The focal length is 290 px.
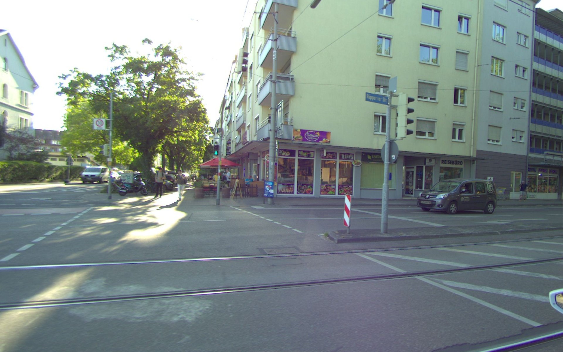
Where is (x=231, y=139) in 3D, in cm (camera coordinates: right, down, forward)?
(-686, -497, 3826)

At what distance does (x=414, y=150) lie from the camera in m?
21.8

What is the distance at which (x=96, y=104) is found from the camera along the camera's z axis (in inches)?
705

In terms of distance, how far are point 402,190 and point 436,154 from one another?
422 centimetres

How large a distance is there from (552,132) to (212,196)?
34244 mm

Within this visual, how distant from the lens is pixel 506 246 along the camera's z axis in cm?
678

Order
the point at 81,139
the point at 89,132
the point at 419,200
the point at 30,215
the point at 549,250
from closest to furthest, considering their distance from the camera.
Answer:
the point at 549,250 < the point at 30,215 < the point at 419,200 < the point at 81,139 < the point at 89,132

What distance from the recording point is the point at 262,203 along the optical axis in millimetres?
15549

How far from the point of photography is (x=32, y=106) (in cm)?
4303

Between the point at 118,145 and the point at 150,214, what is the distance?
174 ft

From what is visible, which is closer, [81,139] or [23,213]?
[23,213]

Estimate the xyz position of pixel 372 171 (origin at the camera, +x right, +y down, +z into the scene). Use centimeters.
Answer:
(663, -49, 2156)

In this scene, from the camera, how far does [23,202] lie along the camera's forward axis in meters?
12.0

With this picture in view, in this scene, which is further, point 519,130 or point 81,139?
point 81,139

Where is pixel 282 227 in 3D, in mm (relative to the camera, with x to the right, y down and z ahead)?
(-41, 1350, 8273)

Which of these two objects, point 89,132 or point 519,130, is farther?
point 89,132

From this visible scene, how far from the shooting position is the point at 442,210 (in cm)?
1486

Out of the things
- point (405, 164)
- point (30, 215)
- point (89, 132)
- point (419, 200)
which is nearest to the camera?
point (30, 215)

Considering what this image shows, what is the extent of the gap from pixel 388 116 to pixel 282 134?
11.1 m

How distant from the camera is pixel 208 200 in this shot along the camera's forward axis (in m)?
15.7

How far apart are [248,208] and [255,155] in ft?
40.3

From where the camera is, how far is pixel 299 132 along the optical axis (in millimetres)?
17571

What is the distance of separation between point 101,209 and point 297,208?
793cm
